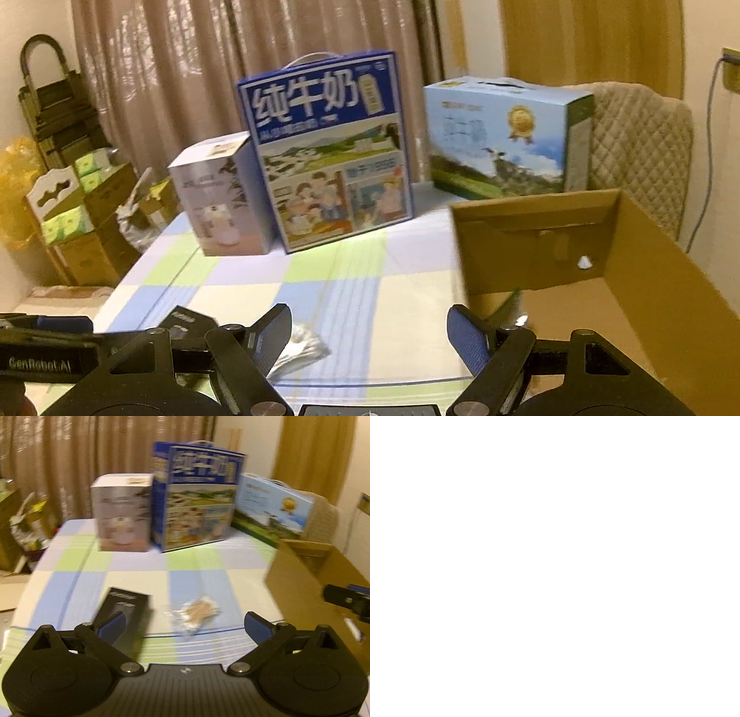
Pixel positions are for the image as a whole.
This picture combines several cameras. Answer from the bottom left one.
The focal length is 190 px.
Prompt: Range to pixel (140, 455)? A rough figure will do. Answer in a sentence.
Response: The camera is separated from pixel (140, 455) by 1184 mm.

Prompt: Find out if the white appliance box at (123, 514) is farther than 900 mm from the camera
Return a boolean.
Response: false

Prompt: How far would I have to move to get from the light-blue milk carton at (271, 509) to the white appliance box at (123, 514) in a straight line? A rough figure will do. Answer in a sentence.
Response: The estimated distance from the white appliance box at (123, 514) to the light-blue milk carton at (271, 509) is 452 mm.

